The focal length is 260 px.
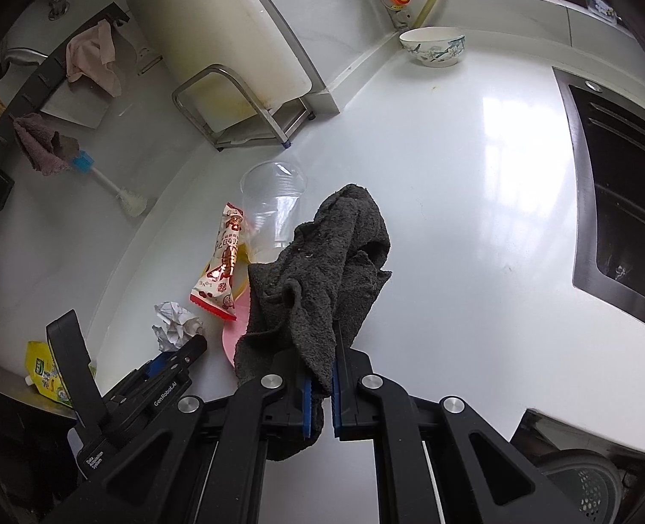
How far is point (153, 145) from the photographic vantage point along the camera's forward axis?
15.03 inches

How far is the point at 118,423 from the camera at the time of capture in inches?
4.08

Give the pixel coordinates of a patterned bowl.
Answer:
(433, 47)

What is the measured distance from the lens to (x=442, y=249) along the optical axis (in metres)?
0.19

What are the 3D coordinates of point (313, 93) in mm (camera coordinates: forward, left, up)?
(343, 13, 260)

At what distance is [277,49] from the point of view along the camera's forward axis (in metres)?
0.22

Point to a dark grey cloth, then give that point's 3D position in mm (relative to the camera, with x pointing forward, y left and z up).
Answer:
(324, 273), at (110, -1, -5)

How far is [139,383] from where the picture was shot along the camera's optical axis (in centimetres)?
19.3

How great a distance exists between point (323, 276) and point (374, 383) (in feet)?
0.16

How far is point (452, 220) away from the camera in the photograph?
0.20m

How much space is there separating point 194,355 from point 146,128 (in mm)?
418

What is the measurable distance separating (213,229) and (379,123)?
0.878ft

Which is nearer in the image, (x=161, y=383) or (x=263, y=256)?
(x=161, y=383)

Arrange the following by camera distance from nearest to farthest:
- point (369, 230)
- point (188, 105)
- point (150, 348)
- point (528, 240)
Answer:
point (369, 230), point (528, 240), point (150, 348), point (188, 105)

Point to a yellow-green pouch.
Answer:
(45, 376)

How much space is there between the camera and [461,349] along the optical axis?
153 mm

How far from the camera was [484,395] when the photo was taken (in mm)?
131

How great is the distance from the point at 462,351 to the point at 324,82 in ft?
1.26

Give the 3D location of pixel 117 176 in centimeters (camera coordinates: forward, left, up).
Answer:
(34.8, 36.9, 15.8)

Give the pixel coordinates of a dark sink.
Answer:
(617, 201)

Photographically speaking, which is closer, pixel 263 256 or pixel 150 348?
pixel 263 256
